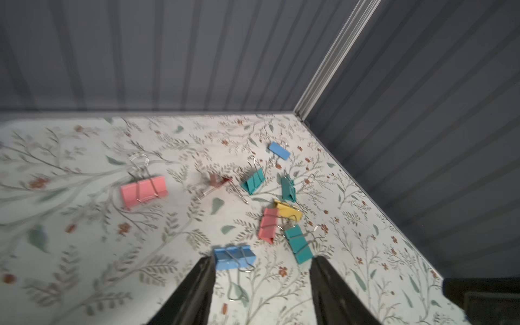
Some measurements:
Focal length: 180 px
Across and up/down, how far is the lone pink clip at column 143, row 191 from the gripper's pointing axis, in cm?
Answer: left: 15.3 cm / down: 5.3 cm
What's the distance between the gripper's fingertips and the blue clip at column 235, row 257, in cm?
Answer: 15.3 cm
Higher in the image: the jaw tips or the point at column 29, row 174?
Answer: the point at column 29, row 174
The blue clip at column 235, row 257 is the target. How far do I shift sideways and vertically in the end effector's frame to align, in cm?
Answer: left: 3.1 cm / down: 11.7 cm
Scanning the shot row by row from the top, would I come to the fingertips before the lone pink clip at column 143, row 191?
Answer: no
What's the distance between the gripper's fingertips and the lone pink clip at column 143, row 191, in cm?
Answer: 21.2 cm
